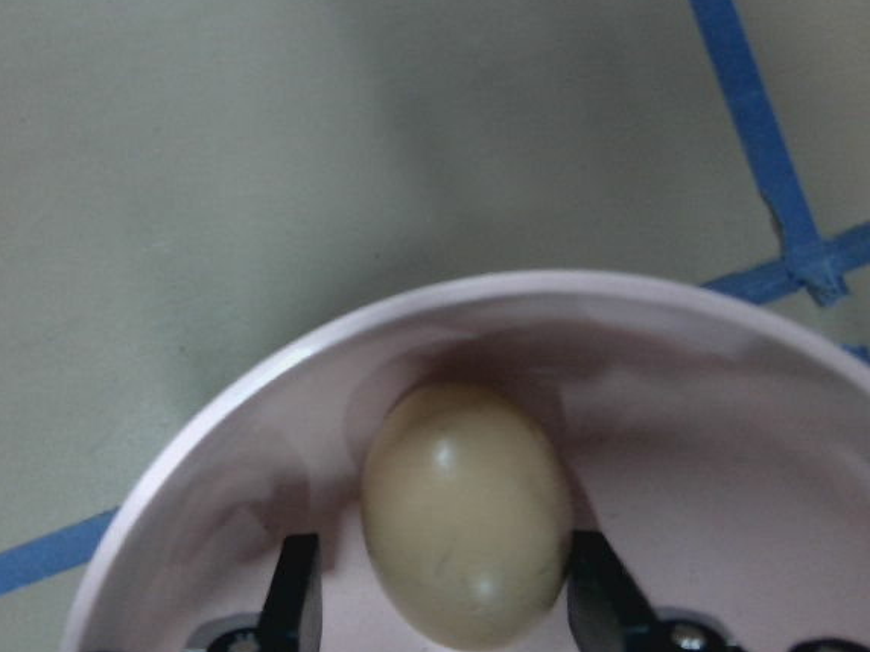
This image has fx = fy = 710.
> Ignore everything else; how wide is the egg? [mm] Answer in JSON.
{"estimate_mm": 45}
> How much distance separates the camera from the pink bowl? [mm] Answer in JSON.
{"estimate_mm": 160}
